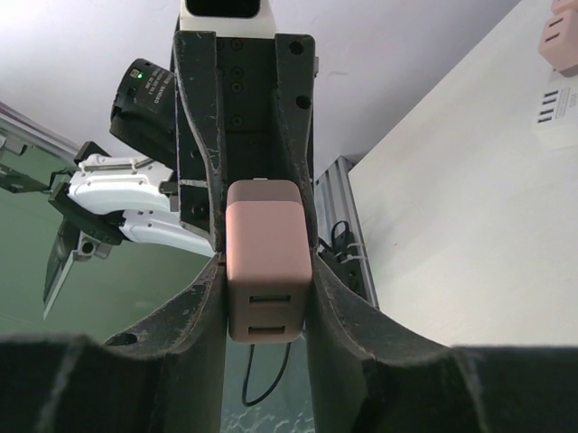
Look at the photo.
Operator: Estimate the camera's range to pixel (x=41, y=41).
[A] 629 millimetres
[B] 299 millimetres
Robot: A
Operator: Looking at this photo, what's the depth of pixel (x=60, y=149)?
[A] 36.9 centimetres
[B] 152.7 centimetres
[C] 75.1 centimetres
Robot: C
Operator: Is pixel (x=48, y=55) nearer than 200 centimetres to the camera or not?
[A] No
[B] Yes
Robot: B
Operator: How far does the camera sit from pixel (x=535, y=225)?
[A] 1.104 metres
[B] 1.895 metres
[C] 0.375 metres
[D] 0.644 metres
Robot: C
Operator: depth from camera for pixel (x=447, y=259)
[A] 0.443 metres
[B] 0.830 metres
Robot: A
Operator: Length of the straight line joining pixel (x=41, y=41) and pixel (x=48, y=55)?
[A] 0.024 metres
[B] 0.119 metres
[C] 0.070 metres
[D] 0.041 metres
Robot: A
